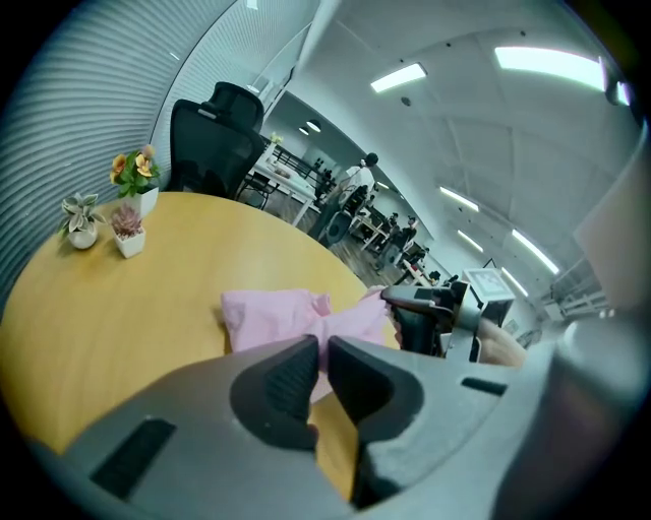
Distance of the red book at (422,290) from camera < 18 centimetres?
Can't see any red book
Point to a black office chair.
(209,137)
